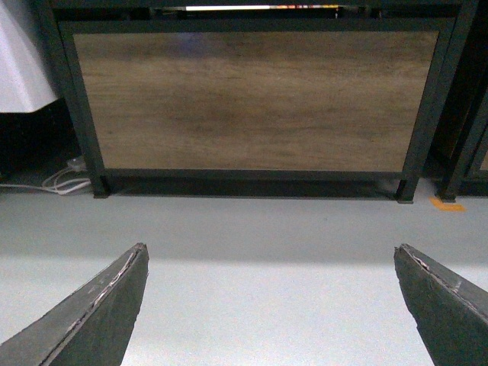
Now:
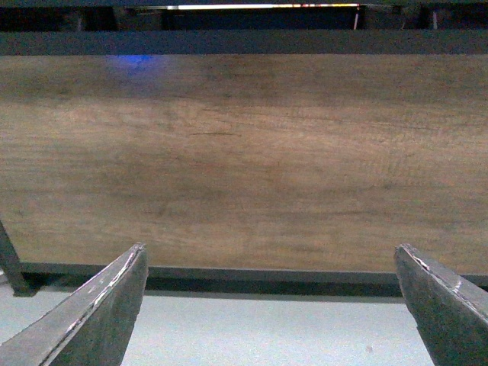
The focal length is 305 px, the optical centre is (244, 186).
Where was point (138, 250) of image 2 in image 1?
on the gripper
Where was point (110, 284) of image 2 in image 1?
on the gripper
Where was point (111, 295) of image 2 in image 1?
on the gripper
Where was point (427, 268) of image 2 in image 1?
on the gripper
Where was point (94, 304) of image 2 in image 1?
on the gripper
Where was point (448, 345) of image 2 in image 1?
on the gripper
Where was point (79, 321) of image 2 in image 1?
on the gripper
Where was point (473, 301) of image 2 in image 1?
on the gripper
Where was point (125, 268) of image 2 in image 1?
on the gripper
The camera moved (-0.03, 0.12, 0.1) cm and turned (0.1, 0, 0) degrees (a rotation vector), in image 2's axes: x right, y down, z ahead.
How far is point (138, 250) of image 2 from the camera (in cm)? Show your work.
Same point in image 1: it moves with the camera, so can't triangulate
Estimated depth ≈ 9.4 cm
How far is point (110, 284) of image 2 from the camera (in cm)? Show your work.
Same point in image 1: it moves with the camera, so can't triangulate
Estimated depth ≈ 7.8 cm
